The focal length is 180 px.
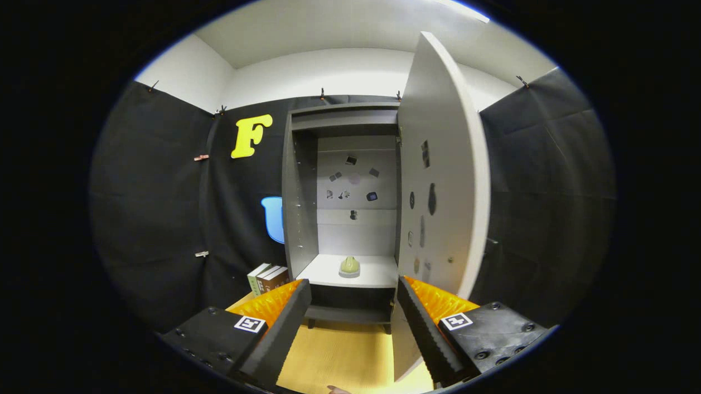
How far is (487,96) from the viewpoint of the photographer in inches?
37.57

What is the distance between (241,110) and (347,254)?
1.268m

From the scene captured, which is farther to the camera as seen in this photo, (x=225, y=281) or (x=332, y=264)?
(x=225, y=281)

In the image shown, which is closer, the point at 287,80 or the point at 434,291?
the point at 434,291

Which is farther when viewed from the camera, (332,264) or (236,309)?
(332,264)

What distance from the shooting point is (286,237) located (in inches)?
20.14

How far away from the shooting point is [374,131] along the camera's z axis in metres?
0.657

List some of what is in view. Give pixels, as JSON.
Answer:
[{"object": "cabinet door", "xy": [445, 179]}, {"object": "wooden tabletop", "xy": [339, 358]}]

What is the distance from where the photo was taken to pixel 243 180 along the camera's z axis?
95.8 cm

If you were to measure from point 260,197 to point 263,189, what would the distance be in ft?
0.170

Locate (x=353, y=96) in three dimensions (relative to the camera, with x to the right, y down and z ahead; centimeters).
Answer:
(1.3, -73.7, 99.7)

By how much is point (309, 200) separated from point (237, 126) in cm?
85.8

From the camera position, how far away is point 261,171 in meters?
0.957

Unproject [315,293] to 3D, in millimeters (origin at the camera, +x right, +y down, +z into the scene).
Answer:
(-156, 488, 690)

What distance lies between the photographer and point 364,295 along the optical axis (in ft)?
2.246

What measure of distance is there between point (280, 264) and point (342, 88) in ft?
4.363

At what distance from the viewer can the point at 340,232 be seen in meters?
0.784

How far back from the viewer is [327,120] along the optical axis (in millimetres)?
531
